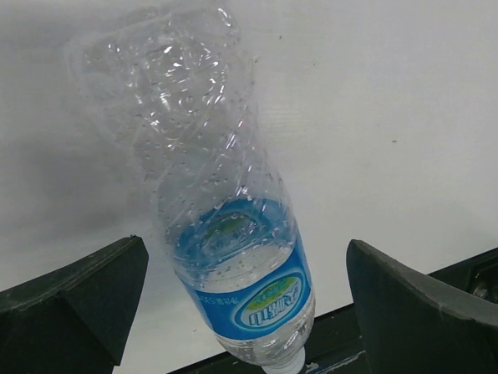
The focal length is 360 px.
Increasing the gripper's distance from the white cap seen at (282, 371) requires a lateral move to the left.
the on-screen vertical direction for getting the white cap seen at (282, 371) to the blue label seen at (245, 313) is up
